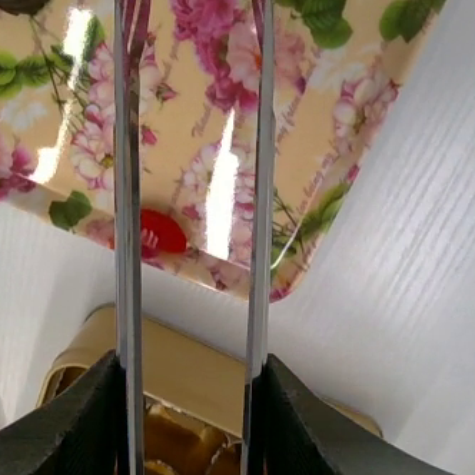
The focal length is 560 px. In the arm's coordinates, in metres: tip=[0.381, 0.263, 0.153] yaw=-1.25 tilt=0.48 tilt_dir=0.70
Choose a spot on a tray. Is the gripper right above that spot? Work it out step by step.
Tray: pixel (352, 19)
Going straight down, the gripper lands at: (247, 219)
Error right in the image ≈ 0.038 m
Error up in the image ≈ 0.087 m
Image right, in the arm's axes = (cos(yaw), sin(yaw)) = (cos(-1.25), sin(-1.25)) = (0.315, -0.949)
Image up, in the arm's axes = (-sin(yaw), cos(yaw)) = (0.949, 0.315)
Move = error right * image right + error up * image up = 0.038 * (0.315, -0.949) + 0.087 * (0.949, 0.315) = (0.095, -0.009) m
Goal = tip + move = (0.381, 0.263) + (0.095, -0.009) = (0.476, 0.254) m
Distance to move = sqrt(0.095^2 + (-0.009)^2) = 0.095 m
Lined up (within 0.02 m)? 0.095 >= 0.02, so no
